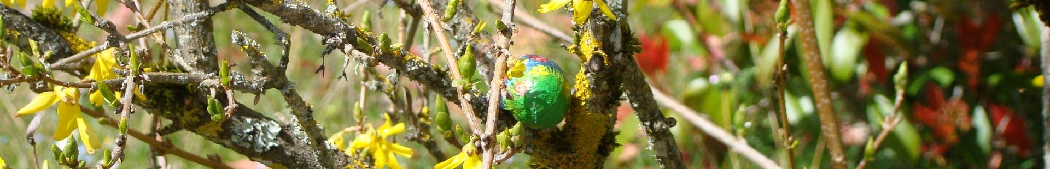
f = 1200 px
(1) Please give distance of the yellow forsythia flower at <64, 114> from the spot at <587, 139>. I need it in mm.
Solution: About 281 mm apart.
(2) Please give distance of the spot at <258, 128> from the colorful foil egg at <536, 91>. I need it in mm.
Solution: About 160 mm apart.
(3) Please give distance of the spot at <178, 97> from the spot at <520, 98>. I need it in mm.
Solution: About 190 mm apart.
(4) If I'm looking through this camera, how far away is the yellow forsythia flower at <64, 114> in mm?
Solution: The depth is 598 mm.
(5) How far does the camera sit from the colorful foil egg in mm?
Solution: The depth is 653 mm.
